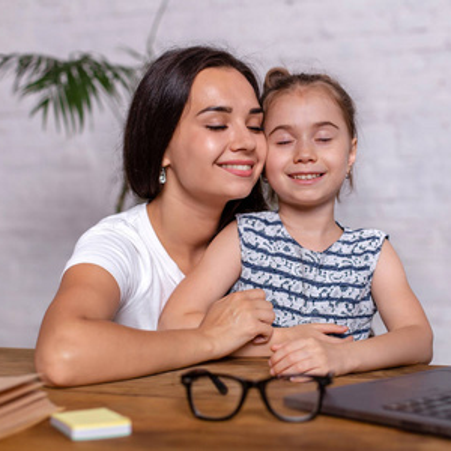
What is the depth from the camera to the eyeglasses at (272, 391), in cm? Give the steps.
Edges: (185, 394), (323, 401)
Actual size parallel to the image plane ≈ 16.8 cm
Size in pixels = √((323 - 185)² + (401 - 394)²) = 138 px
Focal length ≈ 750 px
Depth = focal length × actual size / size in pixels = 750 × 16.8 / 138 = 91.3 cm
